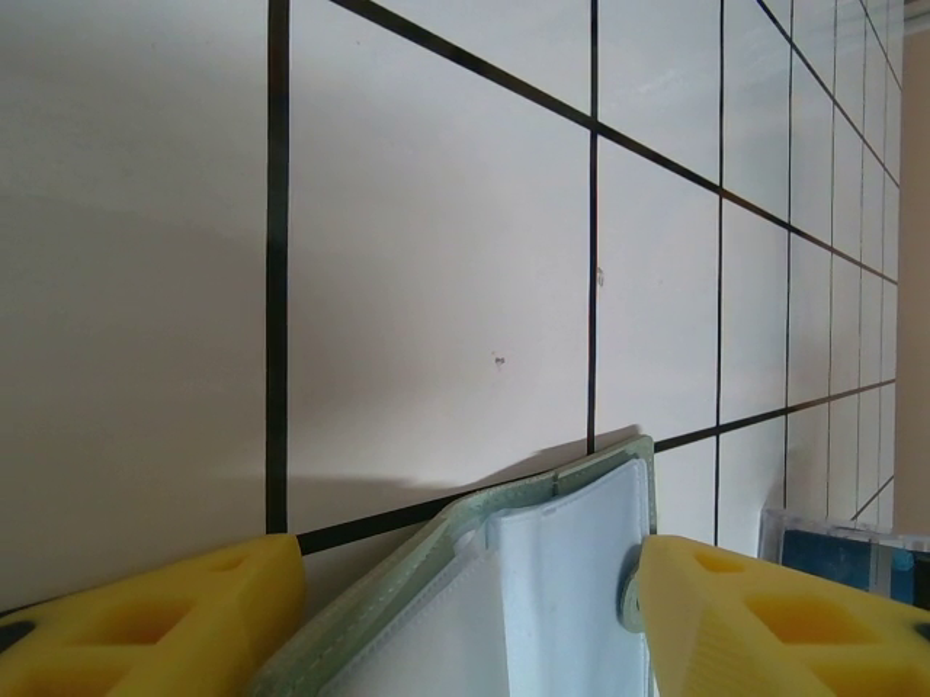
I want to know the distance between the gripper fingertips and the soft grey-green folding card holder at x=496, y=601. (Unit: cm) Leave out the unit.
3.6
